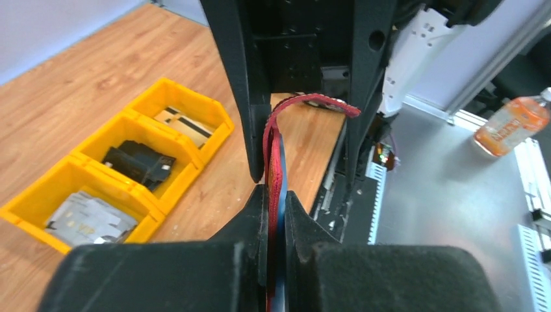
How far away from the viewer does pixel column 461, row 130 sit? 82.8 centimeters.
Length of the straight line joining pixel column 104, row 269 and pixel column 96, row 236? 49.7 centimeters.
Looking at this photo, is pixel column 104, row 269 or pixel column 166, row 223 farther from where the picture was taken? Pixel column 166, row 223.
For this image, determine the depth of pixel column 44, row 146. 53.0 centimeters.
